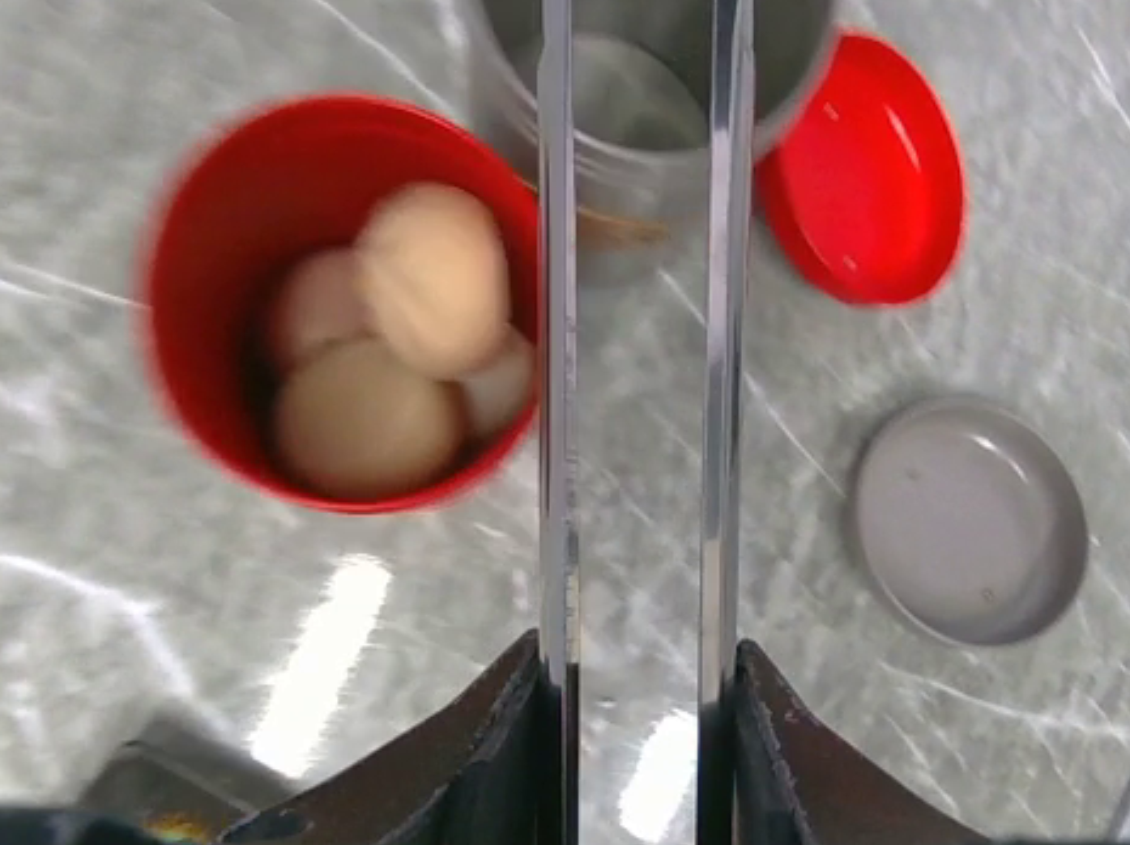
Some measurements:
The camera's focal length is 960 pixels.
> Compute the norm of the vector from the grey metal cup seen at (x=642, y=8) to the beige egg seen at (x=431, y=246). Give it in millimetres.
about 197 mm
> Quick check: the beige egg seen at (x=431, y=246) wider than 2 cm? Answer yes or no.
yes
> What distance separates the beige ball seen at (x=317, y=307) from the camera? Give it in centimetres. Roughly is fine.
about 33 cm
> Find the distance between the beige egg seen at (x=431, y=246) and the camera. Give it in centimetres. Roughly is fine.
about 27 cm
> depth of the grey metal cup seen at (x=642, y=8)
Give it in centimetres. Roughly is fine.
about 40 cm
